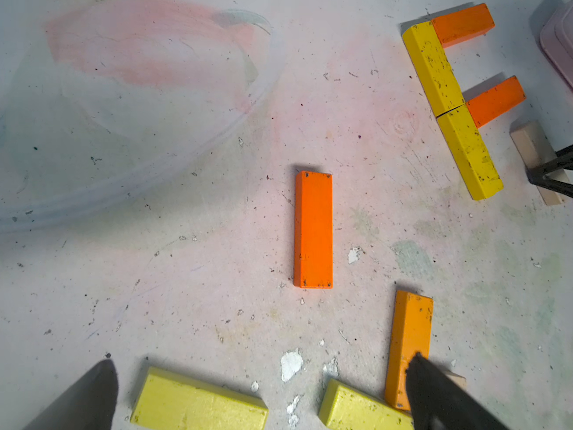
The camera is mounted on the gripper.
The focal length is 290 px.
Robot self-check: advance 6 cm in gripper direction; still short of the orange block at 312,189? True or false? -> True
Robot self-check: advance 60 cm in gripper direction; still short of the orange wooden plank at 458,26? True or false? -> False
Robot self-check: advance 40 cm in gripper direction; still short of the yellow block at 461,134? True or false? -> False
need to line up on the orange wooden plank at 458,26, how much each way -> Move 21.0 cm right and 9.4 cm up.
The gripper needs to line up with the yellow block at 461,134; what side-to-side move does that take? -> It comes to 19.8 cm right.
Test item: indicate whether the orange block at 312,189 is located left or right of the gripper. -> Should be right.
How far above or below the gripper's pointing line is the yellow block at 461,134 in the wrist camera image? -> Looks like 0.3 cm up.
